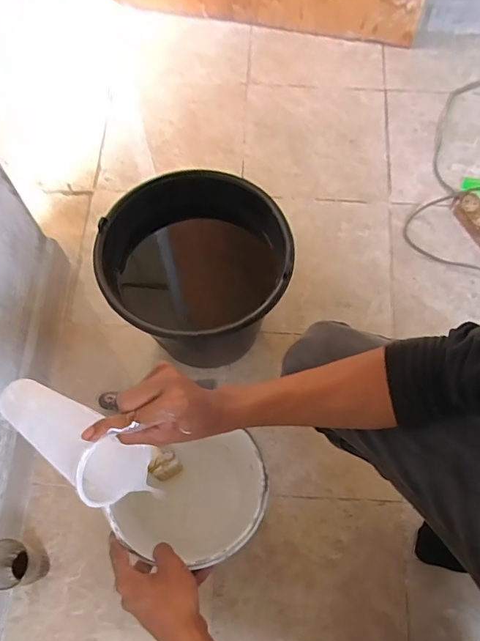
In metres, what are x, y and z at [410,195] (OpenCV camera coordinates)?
(0.338, -0.210, 0.960)

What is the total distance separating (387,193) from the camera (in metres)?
0.966

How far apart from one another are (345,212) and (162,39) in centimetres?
56.6

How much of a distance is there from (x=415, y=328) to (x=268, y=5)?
0.771 meters

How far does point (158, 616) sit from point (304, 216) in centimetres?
77.5

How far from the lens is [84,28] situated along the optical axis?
1.248 meters

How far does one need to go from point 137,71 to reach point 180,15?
20.8 centimetres

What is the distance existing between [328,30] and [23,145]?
2.283 feet

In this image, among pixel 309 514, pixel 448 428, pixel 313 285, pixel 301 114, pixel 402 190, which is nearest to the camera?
pixel 448 428

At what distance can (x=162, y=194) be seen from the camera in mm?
746

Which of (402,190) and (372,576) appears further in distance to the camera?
(402,190)

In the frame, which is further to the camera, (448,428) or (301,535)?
(301,535)

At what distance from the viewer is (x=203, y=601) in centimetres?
59.0

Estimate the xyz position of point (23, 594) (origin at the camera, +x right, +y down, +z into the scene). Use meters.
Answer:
(-0.322, 0.411, 0.593)

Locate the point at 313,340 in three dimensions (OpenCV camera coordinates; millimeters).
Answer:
(87, 35, 527)

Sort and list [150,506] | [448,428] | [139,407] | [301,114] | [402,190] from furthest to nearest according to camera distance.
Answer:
[301,114] → [402,190] → [150,506] → [448,428] → [139,407]

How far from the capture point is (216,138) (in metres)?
1.057

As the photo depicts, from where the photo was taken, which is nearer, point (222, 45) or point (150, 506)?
point (150, 506)

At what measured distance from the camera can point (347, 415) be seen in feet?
1.438

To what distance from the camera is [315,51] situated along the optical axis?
115.5 centimetres

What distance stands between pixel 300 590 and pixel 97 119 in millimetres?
984

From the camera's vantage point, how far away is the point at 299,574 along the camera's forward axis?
59.8 cm

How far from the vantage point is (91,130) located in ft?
3.479
